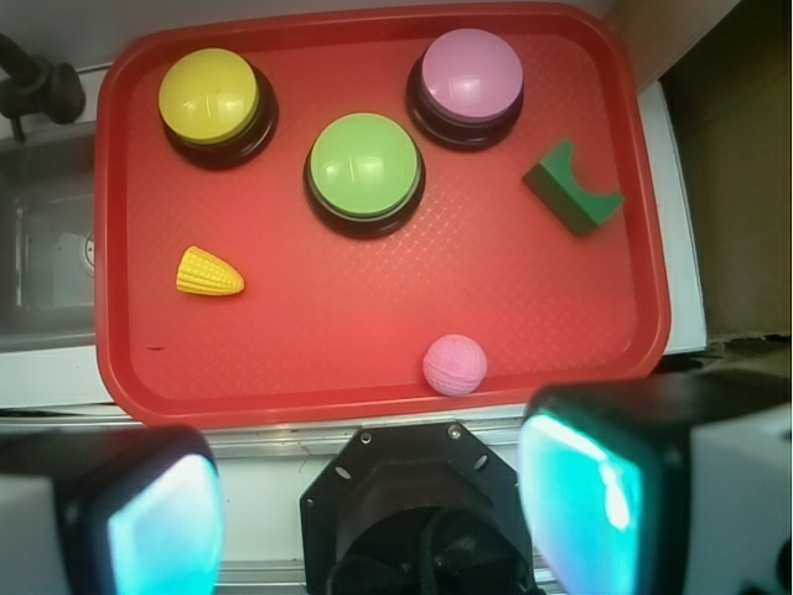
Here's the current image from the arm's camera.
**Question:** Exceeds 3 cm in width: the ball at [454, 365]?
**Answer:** yes

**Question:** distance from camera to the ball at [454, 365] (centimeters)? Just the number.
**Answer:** 28.4

